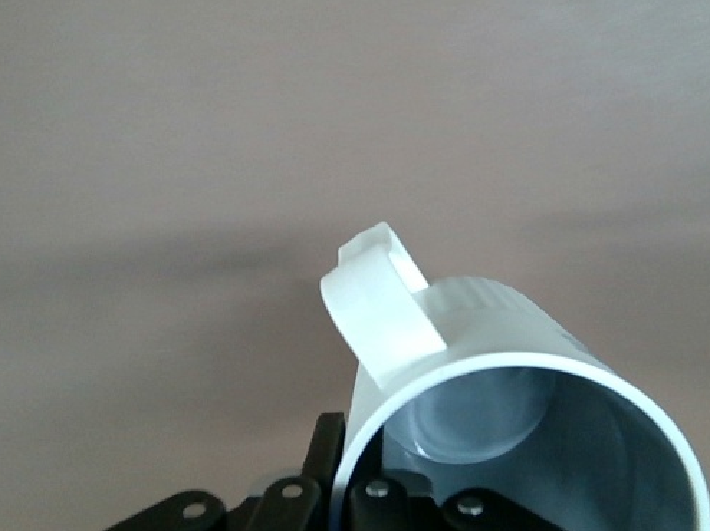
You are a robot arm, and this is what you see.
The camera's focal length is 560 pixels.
The surface at [199, 88] from the off-white cylindrical mug at [499, 426], distance in mm? 244 millimeters.
Can you tell if the surface at [361, 178] is closer to the camera than the off-white cylindrical mug at [499, 426]? (Y/N) N.
Quick one: depth of the surface at [194, 455] in mm? 376 millimeters.
600 millimeters: is the surface at [199, 88] farther than that from the camera? (Y/N) N.
i need the depth for the surface at [503, 474]
[mm] 203 millimeters.
Camera distance of the surface at [301, 365] in mm? 353 millimeters.
